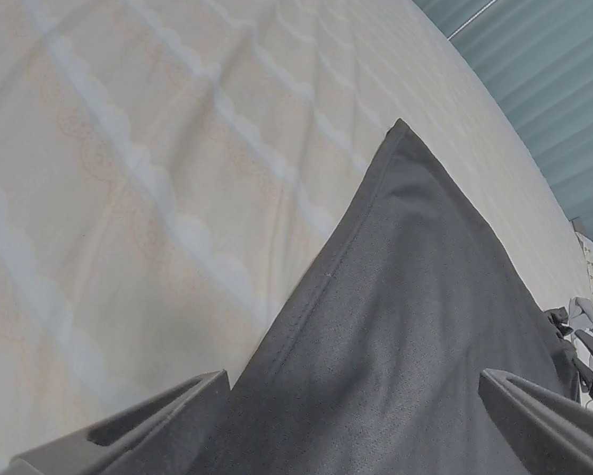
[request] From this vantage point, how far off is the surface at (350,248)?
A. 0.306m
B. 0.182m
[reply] B
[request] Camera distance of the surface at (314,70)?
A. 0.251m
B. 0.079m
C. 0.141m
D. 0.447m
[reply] A
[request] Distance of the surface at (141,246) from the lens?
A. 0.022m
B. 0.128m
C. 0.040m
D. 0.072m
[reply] B
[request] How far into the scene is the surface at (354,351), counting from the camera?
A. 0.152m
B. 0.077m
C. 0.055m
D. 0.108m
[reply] A
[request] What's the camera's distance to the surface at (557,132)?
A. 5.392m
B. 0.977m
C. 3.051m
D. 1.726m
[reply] B
